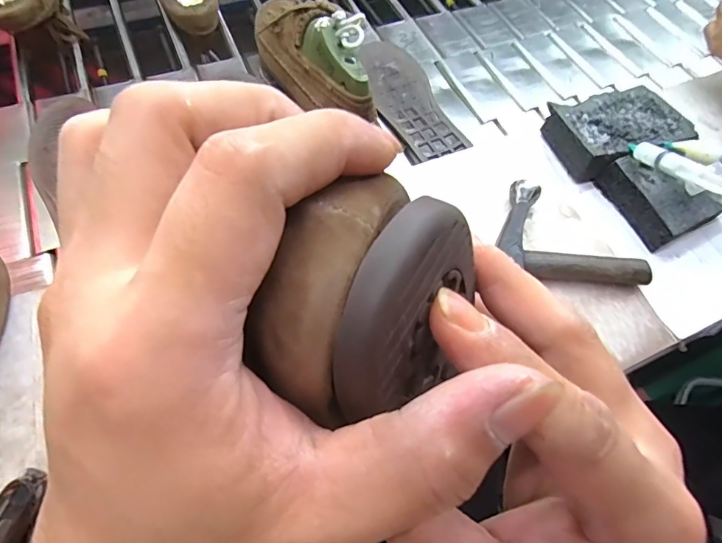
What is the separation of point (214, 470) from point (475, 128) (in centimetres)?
54.2

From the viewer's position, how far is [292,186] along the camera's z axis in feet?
0.31

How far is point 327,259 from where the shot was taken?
0.331ft

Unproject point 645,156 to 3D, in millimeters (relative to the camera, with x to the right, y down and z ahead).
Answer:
(254, -102, 410)

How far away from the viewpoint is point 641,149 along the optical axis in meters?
0.42

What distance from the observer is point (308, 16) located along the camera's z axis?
0.51 meters

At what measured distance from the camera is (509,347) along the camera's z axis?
0.378 ft

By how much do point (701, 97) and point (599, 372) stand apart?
55.2 centimetres

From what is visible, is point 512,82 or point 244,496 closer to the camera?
point 244,496

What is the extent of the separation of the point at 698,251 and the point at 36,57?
112.2 centimetres

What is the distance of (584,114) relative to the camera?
18.07 inches

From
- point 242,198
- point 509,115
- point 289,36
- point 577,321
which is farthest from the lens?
point 509,115

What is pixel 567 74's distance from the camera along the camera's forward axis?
0.64 meters

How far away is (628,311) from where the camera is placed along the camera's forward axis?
0.39m

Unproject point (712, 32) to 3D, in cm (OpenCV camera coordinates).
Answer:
(39.2, -26.5, 51.1)

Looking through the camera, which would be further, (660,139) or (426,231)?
(660,139)

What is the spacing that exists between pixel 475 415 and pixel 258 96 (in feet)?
0.30

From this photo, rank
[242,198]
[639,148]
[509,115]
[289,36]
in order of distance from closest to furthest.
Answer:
[242,198] < [639,148] < [289,36] < [509,115]

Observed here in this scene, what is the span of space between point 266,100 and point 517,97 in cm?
56.6

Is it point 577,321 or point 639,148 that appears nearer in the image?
point 577,321

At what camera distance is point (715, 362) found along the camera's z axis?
1180mm

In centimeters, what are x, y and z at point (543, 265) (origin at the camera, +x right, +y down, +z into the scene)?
(15.2, -0.5, 38.4)

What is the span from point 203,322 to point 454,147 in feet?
1.61
